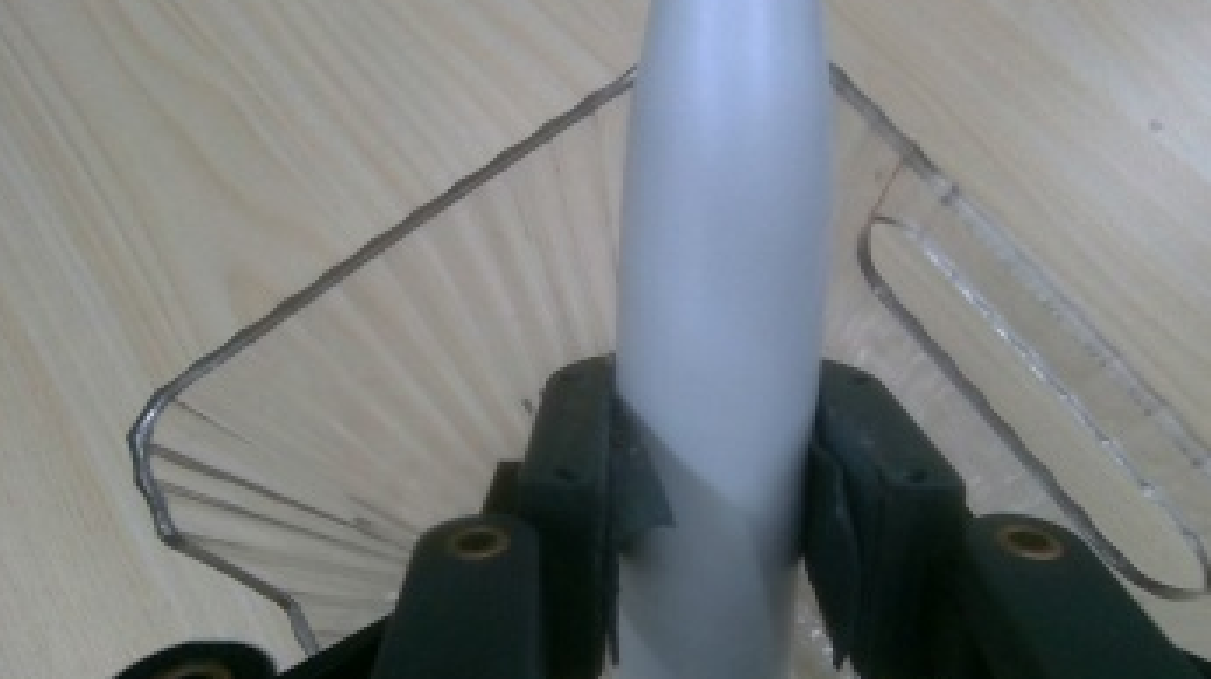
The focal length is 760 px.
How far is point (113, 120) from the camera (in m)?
0.23
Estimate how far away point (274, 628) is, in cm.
17.9
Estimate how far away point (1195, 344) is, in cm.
20.3
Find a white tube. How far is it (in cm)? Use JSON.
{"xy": [726, 201], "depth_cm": 8.2}
